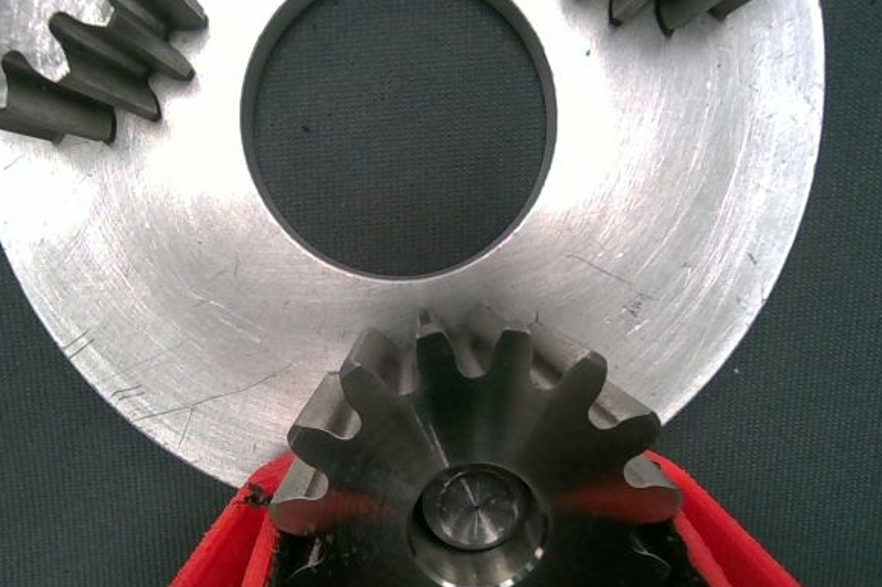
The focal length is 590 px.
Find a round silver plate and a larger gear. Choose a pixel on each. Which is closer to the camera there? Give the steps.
Round silver plate: pixel (157, 269), depth ≈ 9.8 cm
Larger gear: pixel (473, 487), depth ≈ 7.2 cm
Depths: 7.2 < 9.8
Closer: larger gear
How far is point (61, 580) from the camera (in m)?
0.112
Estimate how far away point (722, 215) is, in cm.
9.7
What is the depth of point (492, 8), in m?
0.097
